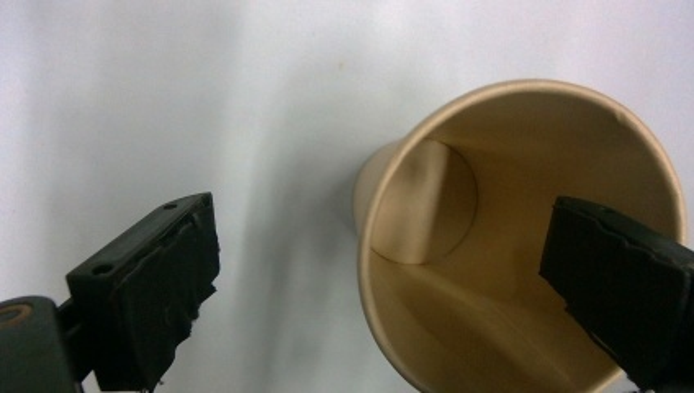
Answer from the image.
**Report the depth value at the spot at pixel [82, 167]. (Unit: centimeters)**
14

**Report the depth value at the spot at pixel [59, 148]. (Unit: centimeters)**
13

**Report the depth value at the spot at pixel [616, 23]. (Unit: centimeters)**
15

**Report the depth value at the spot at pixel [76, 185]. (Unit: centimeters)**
14

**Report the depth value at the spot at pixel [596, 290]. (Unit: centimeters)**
7

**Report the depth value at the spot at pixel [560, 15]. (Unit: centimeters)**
15

